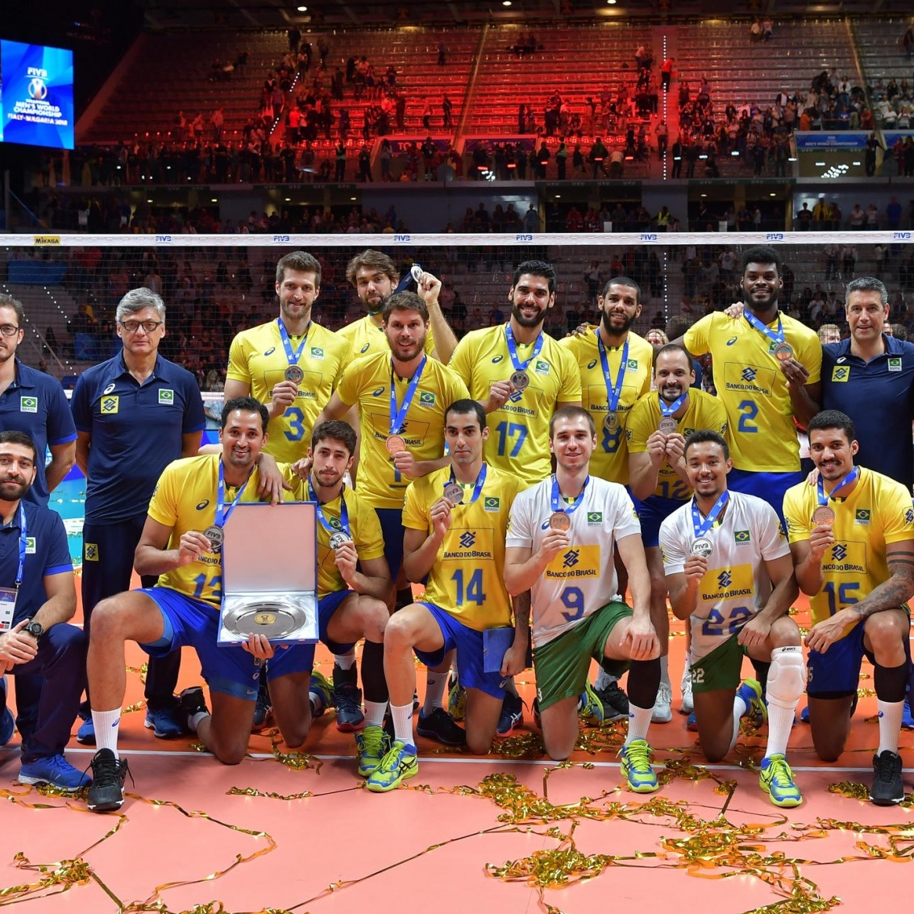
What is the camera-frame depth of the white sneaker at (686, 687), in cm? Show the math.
Edges: (686, 654), (688, 713)
True span across the view ≈ 36.9 cm
Span in pixels = √((688 - 686)² + (713 - 654)²) = 59 px
Focal length ≈ 1130 px
Depth = focal length · true span / span in pixels = 1130 · 36.9 / 59 = 706.7 cm
